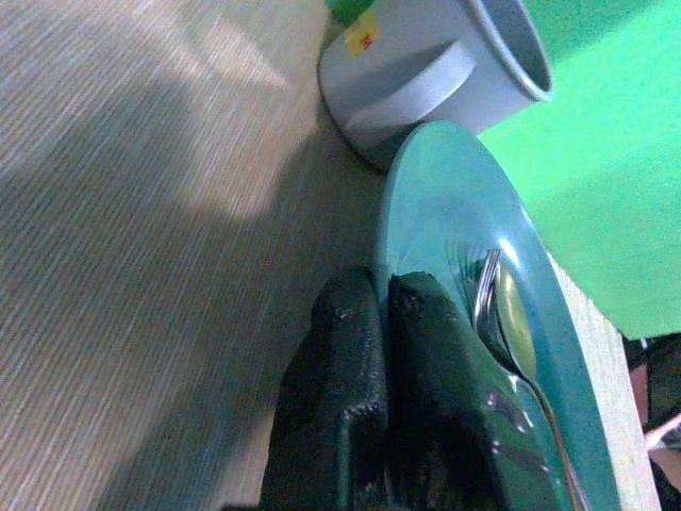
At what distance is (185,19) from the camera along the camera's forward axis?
148 millimetres

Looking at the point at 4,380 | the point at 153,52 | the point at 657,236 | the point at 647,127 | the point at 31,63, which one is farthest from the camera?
the point at 657,236

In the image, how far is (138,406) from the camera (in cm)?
9.8

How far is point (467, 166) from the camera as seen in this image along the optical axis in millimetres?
200

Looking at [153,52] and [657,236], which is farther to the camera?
[657,236]

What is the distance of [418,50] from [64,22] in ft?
0.373

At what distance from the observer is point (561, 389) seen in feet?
0.777

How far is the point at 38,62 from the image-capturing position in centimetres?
10.7

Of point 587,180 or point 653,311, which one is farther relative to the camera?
point 653,311

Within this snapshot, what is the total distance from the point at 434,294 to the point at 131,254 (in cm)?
7.6

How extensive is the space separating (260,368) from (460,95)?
0.123 m

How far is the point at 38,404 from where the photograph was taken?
85mm

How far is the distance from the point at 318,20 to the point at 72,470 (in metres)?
0.205

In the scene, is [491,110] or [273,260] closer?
[273,260]

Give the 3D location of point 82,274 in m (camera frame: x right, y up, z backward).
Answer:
(-0.060, -0.004, -0.099)

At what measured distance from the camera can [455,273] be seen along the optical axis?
0.196 meters

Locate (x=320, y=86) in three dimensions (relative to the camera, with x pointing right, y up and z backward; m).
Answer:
(-0.011, 0.075, -0.193)

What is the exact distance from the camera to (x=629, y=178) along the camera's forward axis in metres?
0.290

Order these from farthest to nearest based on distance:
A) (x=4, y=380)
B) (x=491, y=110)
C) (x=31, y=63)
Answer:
(x=491, y=110)
(x=31, y=63)
(x=4, y=380)

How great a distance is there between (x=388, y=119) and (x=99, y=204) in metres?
0.113

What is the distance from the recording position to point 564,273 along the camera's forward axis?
0.390m

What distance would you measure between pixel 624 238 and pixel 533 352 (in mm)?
183

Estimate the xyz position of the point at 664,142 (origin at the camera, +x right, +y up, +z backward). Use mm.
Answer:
(195, 69, -263)
